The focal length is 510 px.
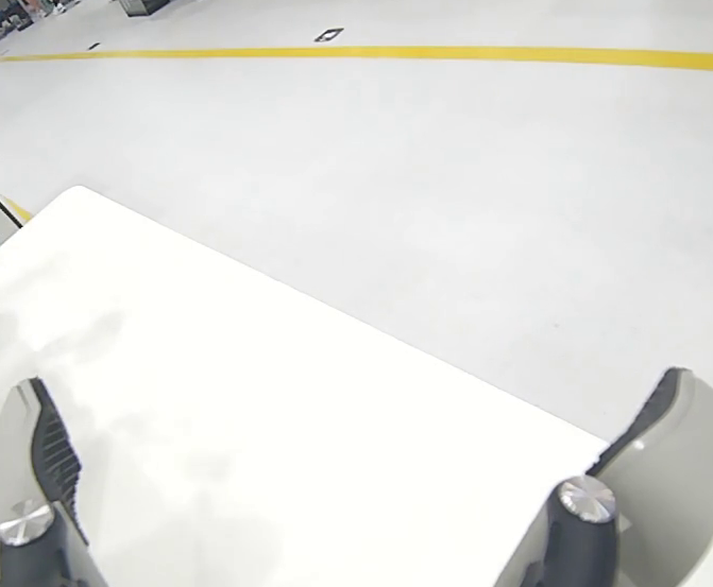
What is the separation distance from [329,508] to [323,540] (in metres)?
0.019

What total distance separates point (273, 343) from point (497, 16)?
1.969 metres

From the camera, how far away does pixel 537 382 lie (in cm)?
97.5

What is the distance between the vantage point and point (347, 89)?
192.5cm

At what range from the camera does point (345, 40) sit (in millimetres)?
2127

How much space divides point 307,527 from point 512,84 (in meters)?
1.671

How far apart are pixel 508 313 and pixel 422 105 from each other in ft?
3.008

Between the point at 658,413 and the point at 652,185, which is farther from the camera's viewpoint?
the point at 652,185

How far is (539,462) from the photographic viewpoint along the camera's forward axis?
0.272 meters

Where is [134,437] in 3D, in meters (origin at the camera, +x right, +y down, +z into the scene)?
(-0.175, 0.111, 0.382)

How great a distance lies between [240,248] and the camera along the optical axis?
1.481 meters

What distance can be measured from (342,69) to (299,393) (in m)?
1.916

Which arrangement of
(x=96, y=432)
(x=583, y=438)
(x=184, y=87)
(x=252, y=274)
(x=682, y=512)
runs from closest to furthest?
(x=682, y=512) → (x=583, y=438) → (x=96, y=432) → (x=252, y=274) → (x=184, y=87)

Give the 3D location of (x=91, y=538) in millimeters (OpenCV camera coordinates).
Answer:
(-189, 173, 334)

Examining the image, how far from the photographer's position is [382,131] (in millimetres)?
1688

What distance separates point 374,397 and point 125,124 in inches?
90.15

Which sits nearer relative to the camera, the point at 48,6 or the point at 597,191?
the point at 597,191

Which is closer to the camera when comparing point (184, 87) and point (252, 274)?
point (252, 274)

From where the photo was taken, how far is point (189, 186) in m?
1.786

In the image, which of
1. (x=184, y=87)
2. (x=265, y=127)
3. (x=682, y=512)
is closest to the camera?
(x=682, y=512)

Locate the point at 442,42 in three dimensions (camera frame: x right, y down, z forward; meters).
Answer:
(0.311, -0.920, 1.916)

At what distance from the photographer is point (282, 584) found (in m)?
0.273

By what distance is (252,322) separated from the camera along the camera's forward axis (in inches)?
16.61
